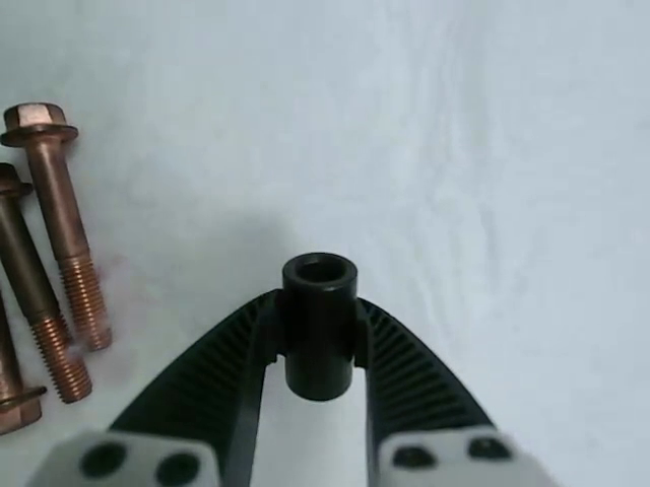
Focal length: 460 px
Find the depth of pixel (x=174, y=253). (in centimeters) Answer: 14.9 cm
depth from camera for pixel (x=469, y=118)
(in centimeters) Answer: 14.7 cm
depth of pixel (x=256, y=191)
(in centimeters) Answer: 14.9 cm
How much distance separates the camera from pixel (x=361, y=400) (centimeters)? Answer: 15.2 cm
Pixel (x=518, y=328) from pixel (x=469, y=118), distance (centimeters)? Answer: 6.9 cm
